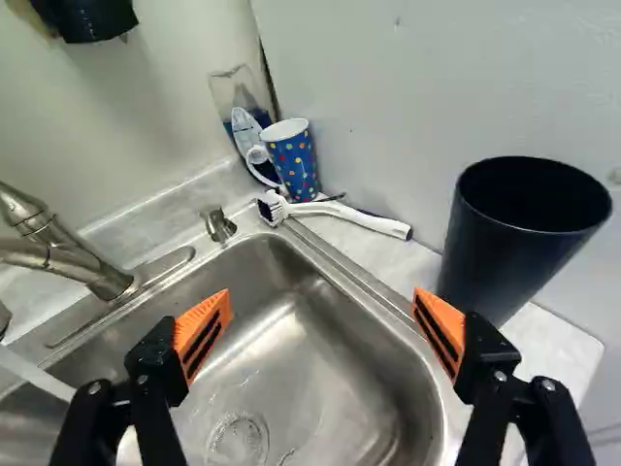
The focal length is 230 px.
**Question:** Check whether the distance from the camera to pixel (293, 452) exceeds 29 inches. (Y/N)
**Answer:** N

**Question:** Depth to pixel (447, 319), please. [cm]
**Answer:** Around 13.6 centimetres

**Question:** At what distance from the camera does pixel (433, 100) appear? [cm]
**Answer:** Around 23.1 centimetres

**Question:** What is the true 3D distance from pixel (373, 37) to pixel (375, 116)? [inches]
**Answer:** Around 3.1 inches

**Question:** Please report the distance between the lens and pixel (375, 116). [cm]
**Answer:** Around 29.6 centimetres

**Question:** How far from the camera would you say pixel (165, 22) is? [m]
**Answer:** Around 0.350 metres

